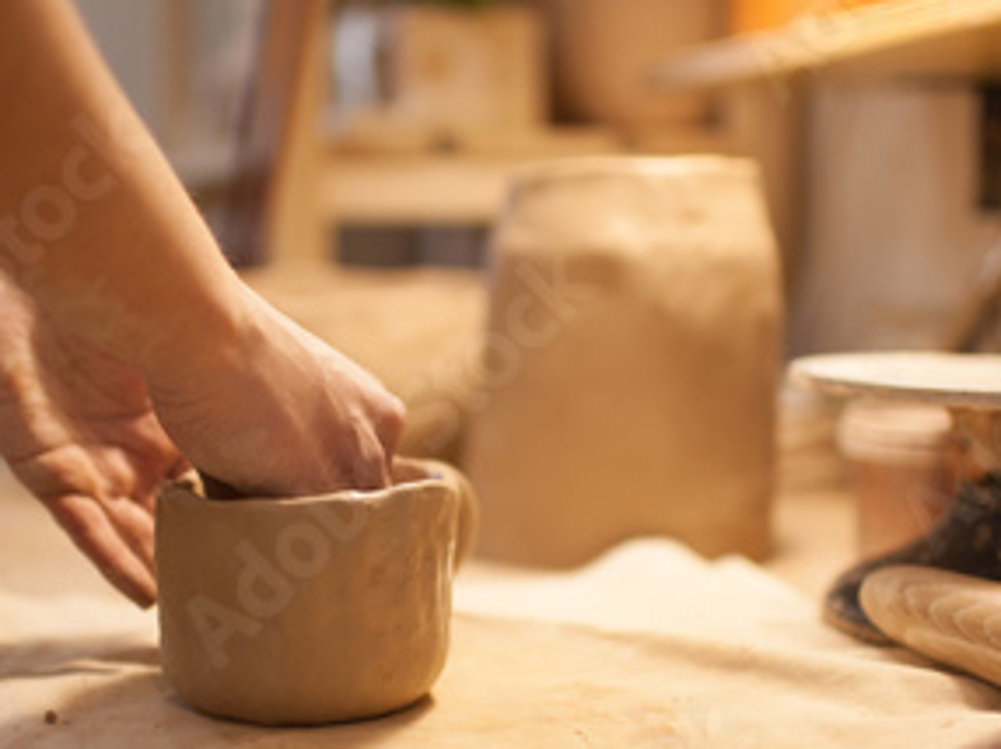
From the image, the width of the ceramic jar at (628, 362) is estimated at 7.6 inches.
At full length, the clay bowl at (309, 596) measures close to 4.4 inches.
The clay bowl at (309, 596) appears at a camera distance of 28.6 inches.
The depth at the ceramic jar at (628, 362) is 40.2 inches.
